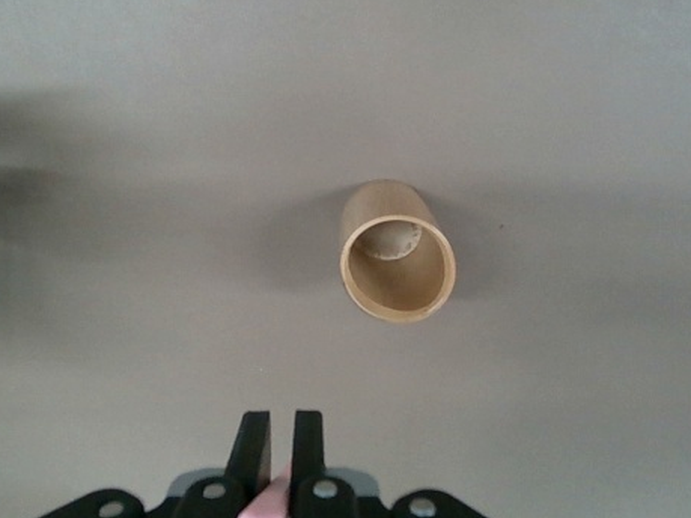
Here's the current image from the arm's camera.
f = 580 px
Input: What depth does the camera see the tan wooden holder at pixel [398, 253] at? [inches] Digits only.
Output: 20.5
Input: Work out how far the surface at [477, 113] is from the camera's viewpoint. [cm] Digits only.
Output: 50.0
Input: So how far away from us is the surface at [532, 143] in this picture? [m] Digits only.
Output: 0.509
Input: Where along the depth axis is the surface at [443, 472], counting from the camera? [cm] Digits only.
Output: 62.1
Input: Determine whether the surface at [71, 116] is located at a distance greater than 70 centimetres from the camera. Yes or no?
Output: No.
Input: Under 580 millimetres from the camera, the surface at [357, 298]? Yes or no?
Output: Yes.
